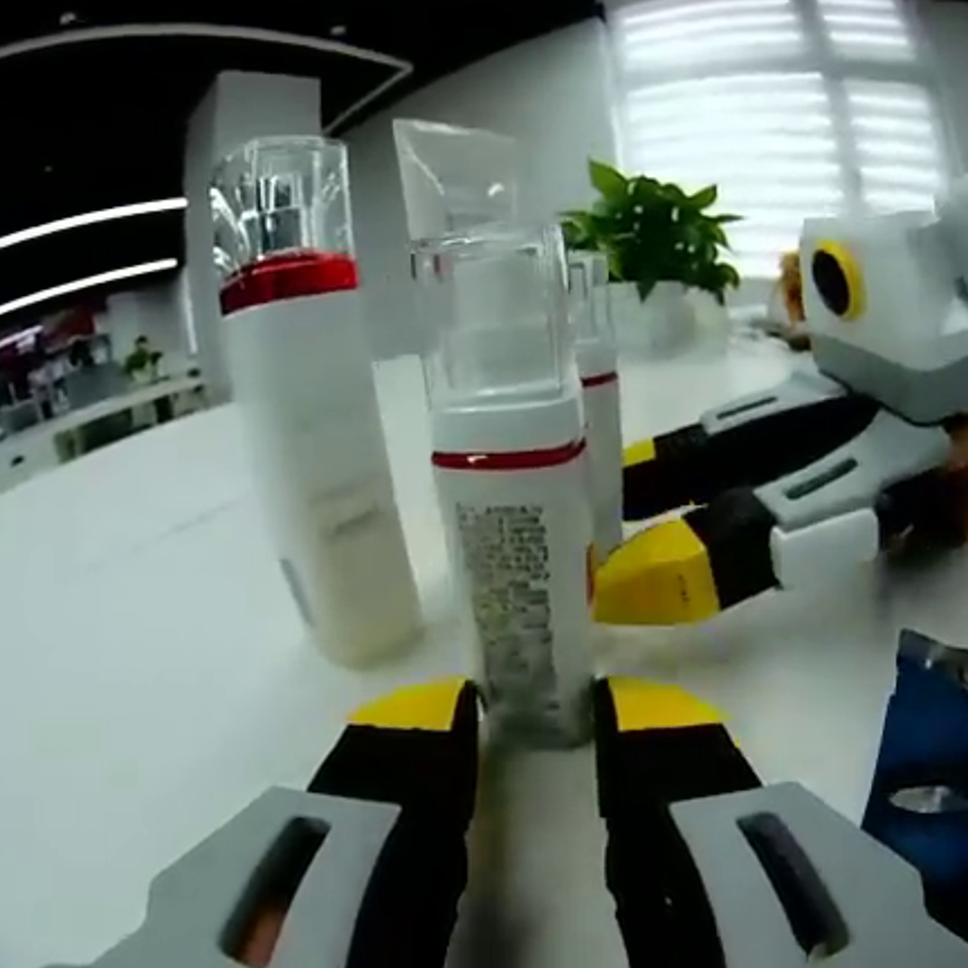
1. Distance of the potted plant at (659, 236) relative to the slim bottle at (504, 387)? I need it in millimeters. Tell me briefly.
It comes to 802mm.
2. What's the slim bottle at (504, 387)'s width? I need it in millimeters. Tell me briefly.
Probably around 26mm.
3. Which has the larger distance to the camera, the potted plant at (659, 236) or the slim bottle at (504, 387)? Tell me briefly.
The potted plant is further away.
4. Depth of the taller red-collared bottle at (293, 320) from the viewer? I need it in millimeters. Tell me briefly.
It's roughly 109mm from the lens.
